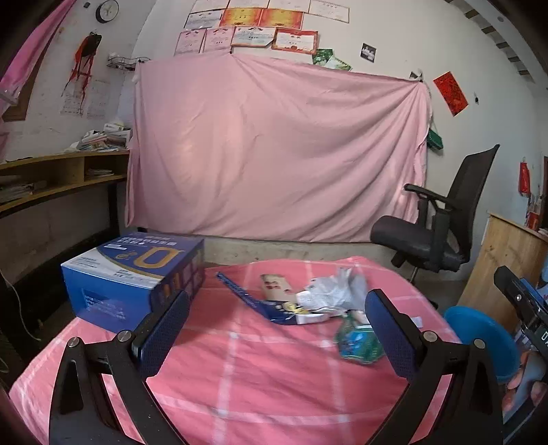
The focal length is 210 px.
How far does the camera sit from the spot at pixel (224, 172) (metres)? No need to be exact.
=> 1.13 m
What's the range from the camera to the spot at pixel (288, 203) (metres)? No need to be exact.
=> 1.19 m
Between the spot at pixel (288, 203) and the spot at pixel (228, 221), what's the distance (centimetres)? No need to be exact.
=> 37 cm
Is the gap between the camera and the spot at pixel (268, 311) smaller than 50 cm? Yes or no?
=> yes
